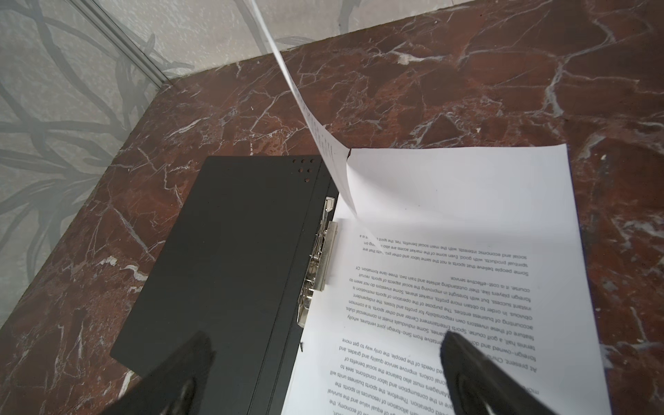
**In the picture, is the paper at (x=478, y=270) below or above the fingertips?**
above

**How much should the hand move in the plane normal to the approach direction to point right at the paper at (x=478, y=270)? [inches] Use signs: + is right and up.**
(5.4, -1.9)

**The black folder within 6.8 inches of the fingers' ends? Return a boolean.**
false

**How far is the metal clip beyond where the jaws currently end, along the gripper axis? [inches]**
5.7

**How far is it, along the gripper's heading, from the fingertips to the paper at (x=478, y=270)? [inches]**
3.8

